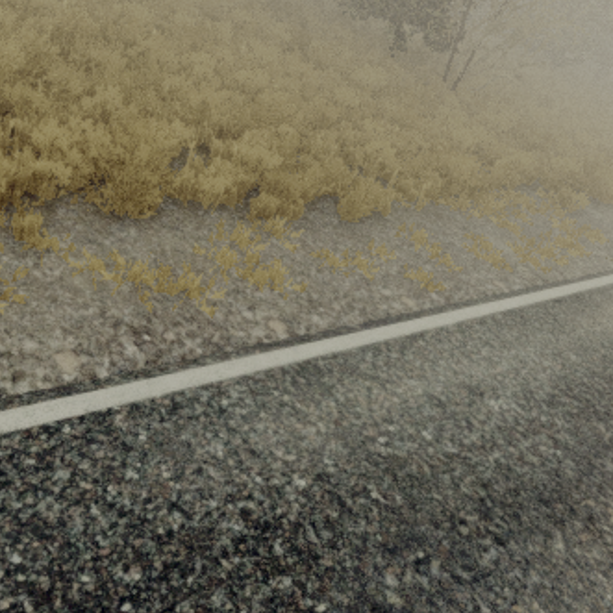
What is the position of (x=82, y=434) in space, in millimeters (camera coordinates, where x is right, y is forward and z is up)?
(-1364, 3478, -769)

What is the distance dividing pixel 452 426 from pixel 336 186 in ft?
13.1

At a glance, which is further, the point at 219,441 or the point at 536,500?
the point at 536,500

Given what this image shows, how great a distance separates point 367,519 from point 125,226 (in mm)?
3411

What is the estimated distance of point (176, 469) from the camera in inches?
141

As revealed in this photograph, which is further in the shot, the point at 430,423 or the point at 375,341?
the point at 375,341

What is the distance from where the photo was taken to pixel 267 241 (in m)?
6.55

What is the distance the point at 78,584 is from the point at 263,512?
1.17 meters

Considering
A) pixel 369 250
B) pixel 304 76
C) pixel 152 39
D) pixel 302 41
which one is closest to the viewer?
pixel 369 250

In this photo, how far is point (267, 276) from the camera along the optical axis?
5.82 metres

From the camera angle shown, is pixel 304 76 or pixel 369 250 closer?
pixel 369 250

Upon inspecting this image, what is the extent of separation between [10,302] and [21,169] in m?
1.40

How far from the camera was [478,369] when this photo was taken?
238 inches

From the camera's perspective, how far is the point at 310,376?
4.86 metres

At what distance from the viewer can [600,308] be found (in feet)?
28.4

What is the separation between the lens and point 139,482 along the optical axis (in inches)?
134

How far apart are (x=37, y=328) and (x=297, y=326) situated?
7.69ft

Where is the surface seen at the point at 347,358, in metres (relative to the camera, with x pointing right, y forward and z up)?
(0.31, 5.28, -0.43)

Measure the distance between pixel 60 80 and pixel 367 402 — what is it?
5448mm

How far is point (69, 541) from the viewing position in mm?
2950

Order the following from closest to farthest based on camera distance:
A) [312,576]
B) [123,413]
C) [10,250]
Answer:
[312,576] < [123,413] < [10,250]

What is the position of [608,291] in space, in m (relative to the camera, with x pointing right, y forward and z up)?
(4.24, 9.33, 0.26)

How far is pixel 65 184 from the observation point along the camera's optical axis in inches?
205
